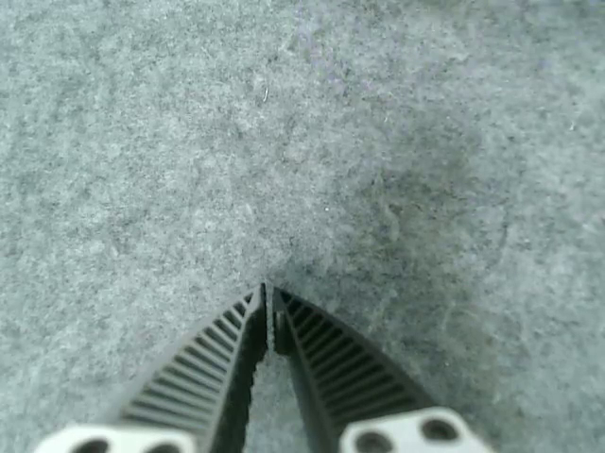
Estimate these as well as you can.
> How far into the scene is pixel x=267, y=22, counting from the camera? Round it.
7 in
> delta depth pixel x=95, y=338 vs pixel x=186, y=354? Round it.
2 in
> Can you tell how far pixel x=489, y=62 is from the camera? Round it.
7 in
> Farther one, pixel x=182, y=358 or pixel x=377, y=185?
pixel x=377, y=185
